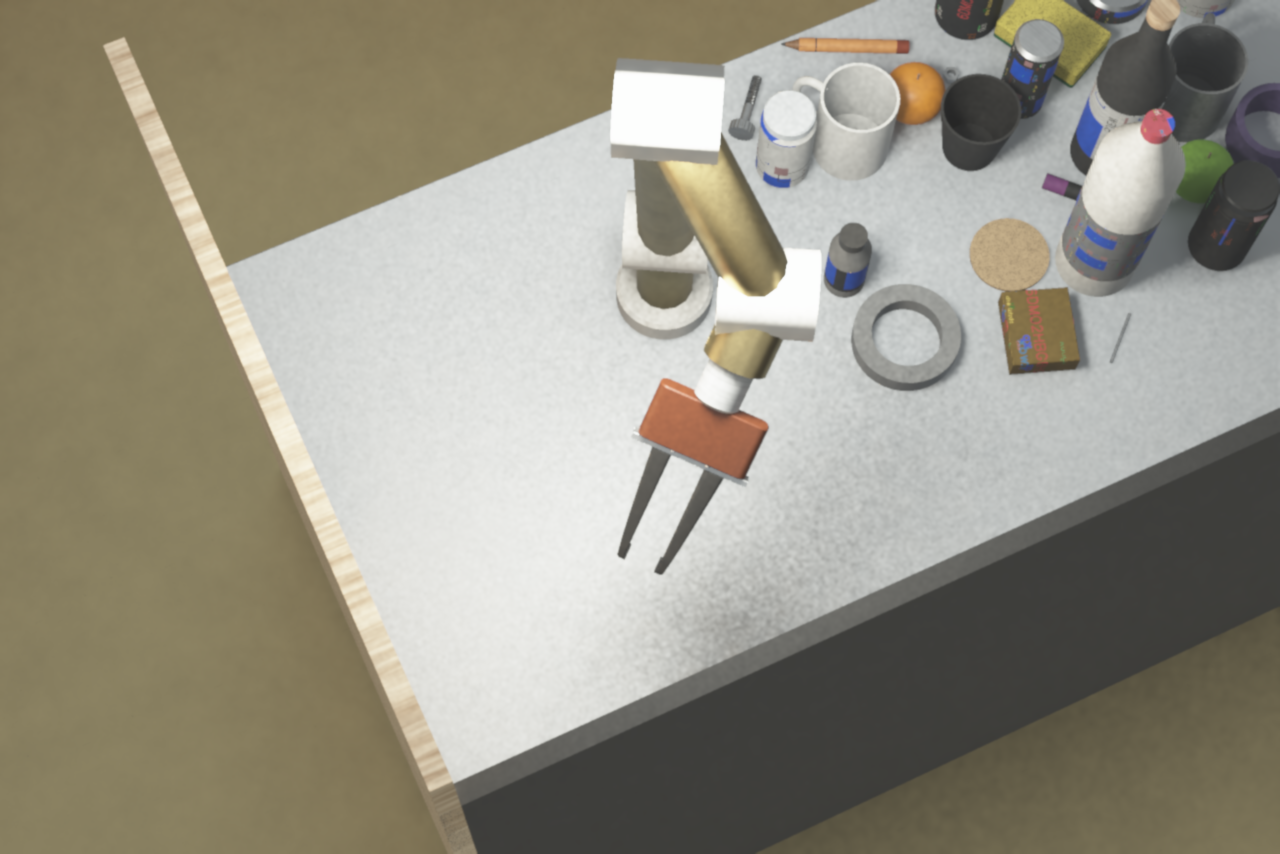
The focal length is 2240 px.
- Euclidean distance the bottle at (1120, 205) to the can at (1033, 63): 24 centimeters
- distance from camera to the sponge at (1072, 28): 252 centimeters
- distance between the marker at (849, 45) and the sponge at (1072, 28): 25 centimeters
- the can at (1033, 63) distance from lens: 240 centimeters
